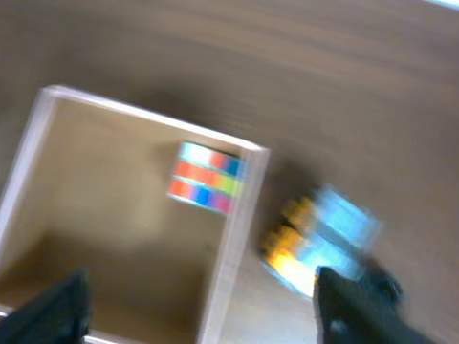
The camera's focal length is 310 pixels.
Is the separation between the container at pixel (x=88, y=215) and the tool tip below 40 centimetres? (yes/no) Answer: Yes
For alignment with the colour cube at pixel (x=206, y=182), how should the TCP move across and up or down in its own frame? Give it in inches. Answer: 0.4 inches to the right, 2.6 inches down
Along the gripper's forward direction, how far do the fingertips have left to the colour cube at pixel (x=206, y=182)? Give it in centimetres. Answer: Approximately 20.0 centimetres
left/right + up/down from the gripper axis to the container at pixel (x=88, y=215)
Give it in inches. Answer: 4.7 inches to the left, 4.7 inches down
